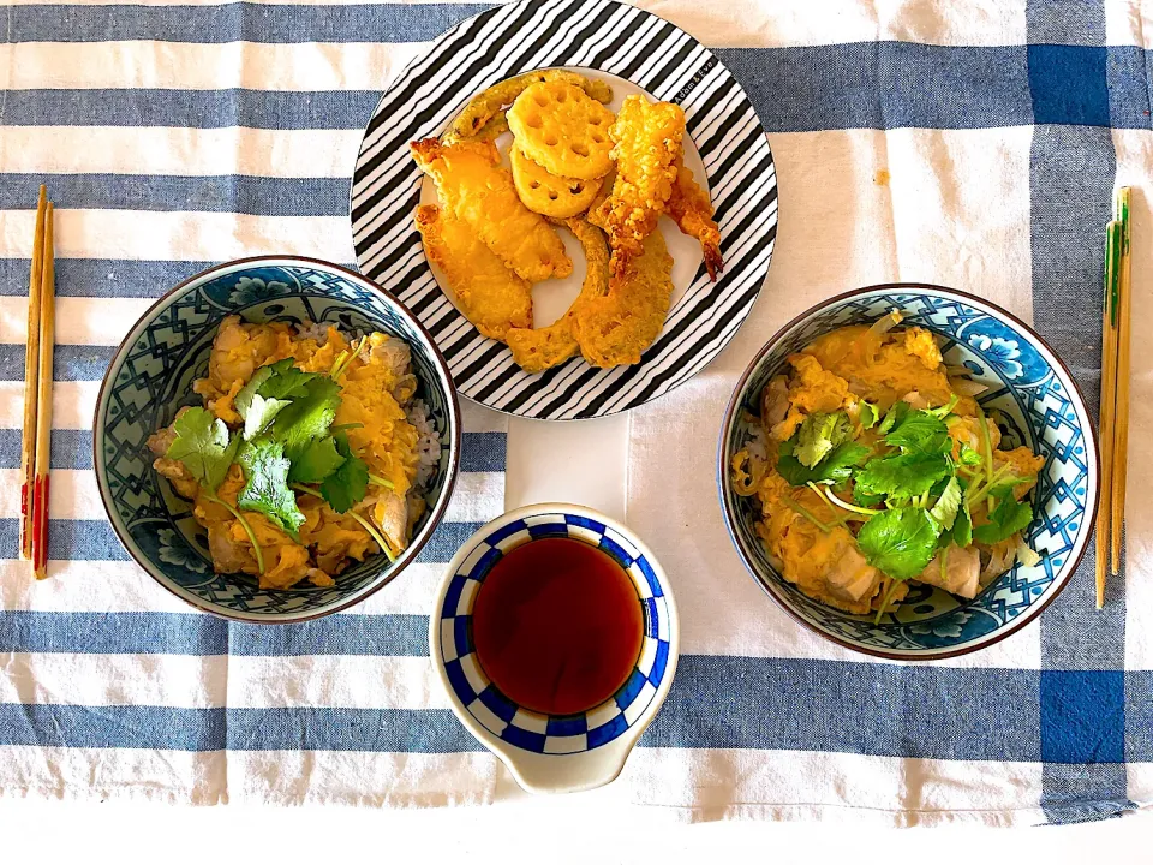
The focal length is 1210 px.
Give your best guess for how wide the blue checkered pattern cup at (518,725) is. Answer in m. Number only.
0.129
From this photo, how wide is the fried tempura piece at (639,176) in m? Number only.
0.032
Verify: width of the blue and white ceramic bowl at (1021,417) > 0.13 metres? Write 1 for yes and 0 for no.
1
Is the fried tempura piece at (639,176) or the chopstick pair at (1115,395) the larger object?
chopstick pair
Distance of the fried tempura piece at (639,176) from the lens in m? Number only.
0.663
Give an estimate of the distance between the wooden chopstick at (1107,413) and the blue and white ceramic bowl at (1021,417). Answer in m. Number only.
0.086
